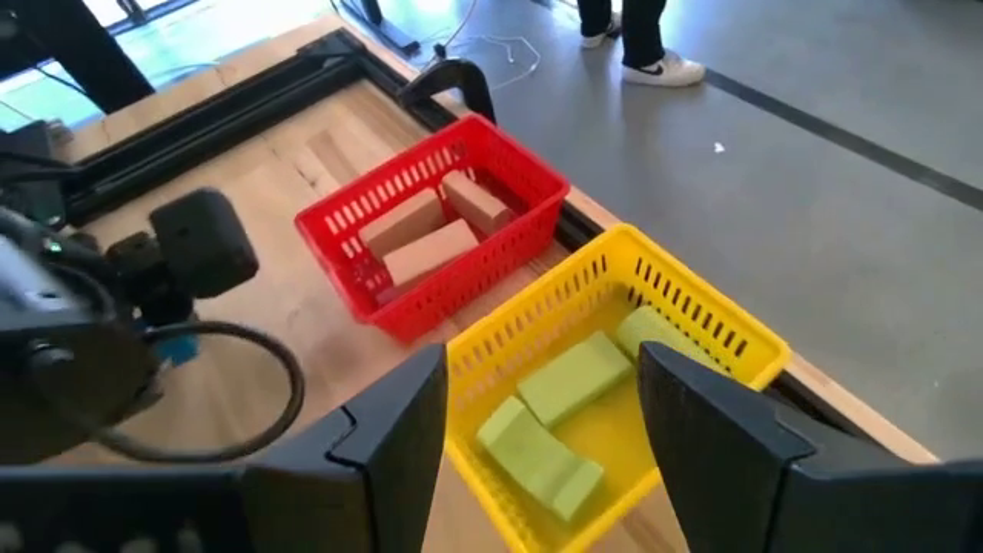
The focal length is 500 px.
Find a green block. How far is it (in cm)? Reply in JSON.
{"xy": [592, 366], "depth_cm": 28.0}
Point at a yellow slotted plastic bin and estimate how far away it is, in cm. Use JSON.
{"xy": [619, 275], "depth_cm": 30.4}
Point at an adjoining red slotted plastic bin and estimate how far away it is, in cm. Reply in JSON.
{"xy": [472, 148], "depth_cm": 38.0}
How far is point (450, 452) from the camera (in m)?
0.223
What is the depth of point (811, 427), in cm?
6.7
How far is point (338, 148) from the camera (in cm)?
46.5
